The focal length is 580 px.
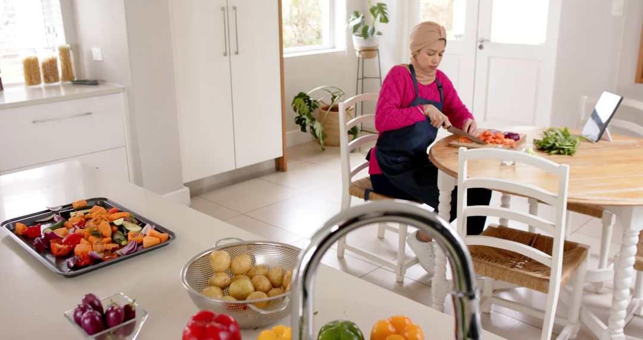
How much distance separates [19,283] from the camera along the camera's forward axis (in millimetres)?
1334

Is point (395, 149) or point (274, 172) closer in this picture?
point (395, 149)

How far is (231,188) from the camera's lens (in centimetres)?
436

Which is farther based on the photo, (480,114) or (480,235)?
(480,114)

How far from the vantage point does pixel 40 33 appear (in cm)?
366

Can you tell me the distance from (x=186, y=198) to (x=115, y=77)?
3.02 feet

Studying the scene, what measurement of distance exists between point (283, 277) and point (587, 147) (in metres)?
2.04

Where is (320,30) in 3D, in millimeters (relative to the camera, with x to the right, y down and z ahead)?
(-15, -1368, 5691)

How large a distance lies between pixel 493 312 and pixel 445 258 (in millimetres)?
409

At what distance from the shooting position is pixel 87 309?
41.1 inches

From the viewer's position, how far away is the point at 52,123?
10.5 feet

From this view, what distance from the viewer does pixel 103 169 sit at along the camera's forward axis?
349 centimetres

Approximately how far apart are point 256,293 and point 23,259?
71 centimetres

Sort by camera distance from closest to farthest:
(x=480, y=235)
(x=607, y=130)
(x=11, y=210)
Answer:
(x=11, y=210)
(x=480, y=235)
(x=607, y=130)

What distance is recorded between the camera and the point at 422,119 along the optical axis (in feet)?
9.07

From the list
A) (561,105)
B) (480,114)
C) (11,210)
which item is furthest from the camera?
(480,114)

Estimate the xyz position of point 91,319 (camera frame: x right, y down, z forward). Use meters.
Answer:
(-0.40, 0.26, 1.02)

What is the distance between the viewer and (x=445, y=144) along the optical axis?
2736mm

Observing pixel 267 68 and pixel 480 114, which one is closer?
pixel 267 68

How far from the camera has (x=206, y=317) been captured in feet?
3.25

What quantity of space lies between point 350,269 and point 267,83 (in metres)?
1.83

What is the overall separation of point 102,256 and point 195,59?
8.64 ft

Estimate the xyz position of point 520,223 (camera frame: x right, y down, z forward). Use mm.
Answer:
(1210, 327, 3529)
